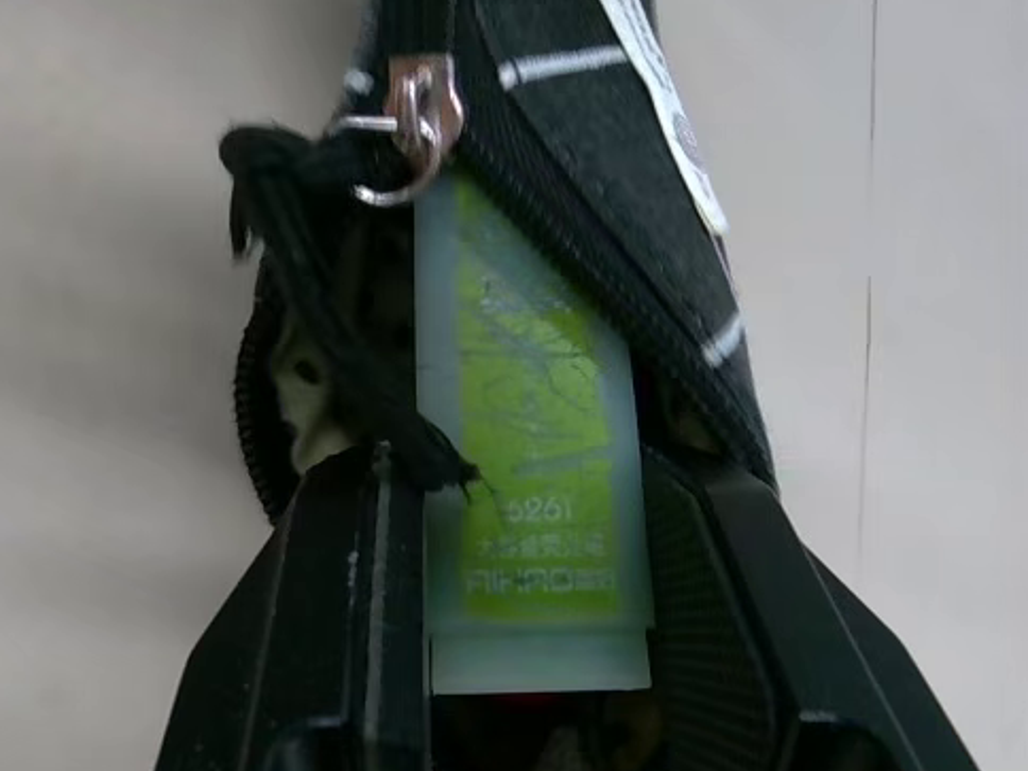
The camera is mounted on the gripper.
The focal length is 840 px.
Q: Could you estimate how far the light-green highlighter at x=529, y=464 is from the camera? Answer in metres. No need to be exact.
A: Roughly 0.08 m.
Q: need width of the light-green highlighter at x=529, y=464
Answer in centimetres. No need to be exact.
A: That'd be about 2 cm.
